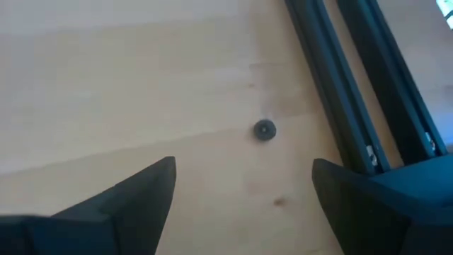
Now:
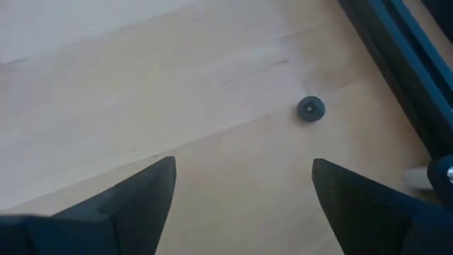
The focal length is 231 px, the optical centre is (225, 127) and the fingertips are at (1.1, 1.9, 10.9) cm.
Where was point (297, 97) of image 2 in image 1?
[255, 118]
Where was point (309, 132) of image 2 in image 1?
[261, 150]
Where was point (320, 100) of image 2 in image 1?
[273, 124]
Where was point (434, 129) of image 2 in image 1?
[354, 160]
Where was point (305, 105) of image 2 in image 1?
[261, 126]
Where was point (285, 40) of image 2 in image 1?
[254, 67]
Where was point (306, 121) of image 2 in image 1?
[260, 139]
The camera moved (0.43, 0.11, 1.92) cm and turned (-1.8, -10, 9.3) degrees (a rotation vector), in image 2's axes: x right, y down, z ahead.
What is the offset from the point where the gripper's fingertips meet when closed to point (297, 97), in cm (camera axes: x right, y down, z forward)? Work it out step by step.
Match in image 1: (255, 118)
Lens distortion: small
Corrected for the turn = (255, 118) rotated by (1.8, 10, -9.3) degrees = (295, 102)
Parallax in y = 102 − 97 = 5 px, too small to triangulate
Estimated depth ≈ 15.4 cm
Right of the camera = (x − centre x) × depth ÷ focal length = (297 − 225) × 15.4 ÷ 231 = 4.8 cm
Down from the camera = (y − centre y) × depth ÷ focal length = (97 − 127) × 15.4 ÷ 231 = -2.0 cm
Offset = (right, down, depth) − fingertips = (4.8, -2.0, 15.4) − (1.1, 1.9, 10.9) = (3.7, -3.9, 4.5) cm
Would the fingertips close on that exact spot? no
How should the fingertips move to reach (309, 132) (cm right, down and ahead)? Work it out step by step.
Match in image 1: (261, 150)
Lens distortion: small
Corrected for the turn = (261, 150) rotated by (1.8, 10, -9.3) degrees = (306, 134)
Parallax in x = 306 − 309 = -3 px, too small to triangulate
Estimated depth ≈ 14.7 cm
Right of the camera = (x − centre x) × depth ÷ focal length = (309 − 225) × 14.7 ÷ 231 = 5.3 cm
Down from the camera = (y − centre y) × depth ÷ focal length = (132 − 127) × 14.7 ÷ 231 = 0.3 cm
Offset = (right, down, depth) − fingertips = (5.3, 0.3, 14.7) − (1.1, 1.9, 10.9) = (4.2, -1.6, 3.8) cm
Would the fingertips close on that exact spot? no
